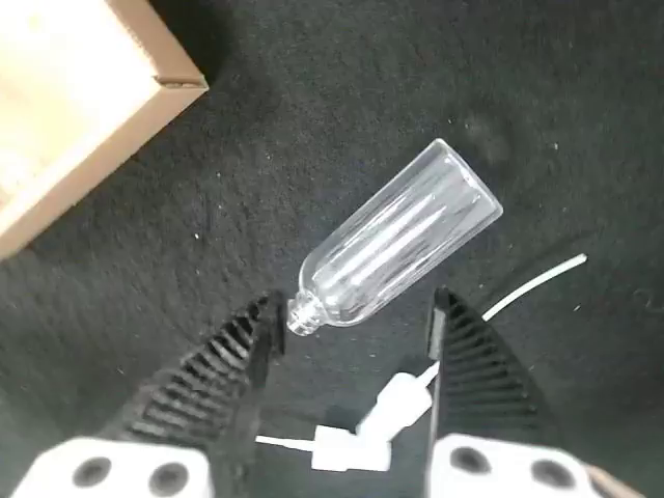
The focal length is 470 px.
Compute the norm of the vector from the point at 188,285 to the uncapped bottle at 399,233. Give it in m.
about 0.121 metres
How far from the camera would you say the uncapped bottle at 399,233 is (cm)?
about 22.2 centimetres
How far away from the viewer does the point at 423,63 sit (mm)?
about 204 millimetres
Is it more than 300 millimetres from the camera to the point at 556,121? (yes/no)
no
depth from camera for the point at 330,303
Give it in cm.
about 21.7 centimetres
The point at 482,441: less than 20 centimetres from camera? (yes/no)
yes
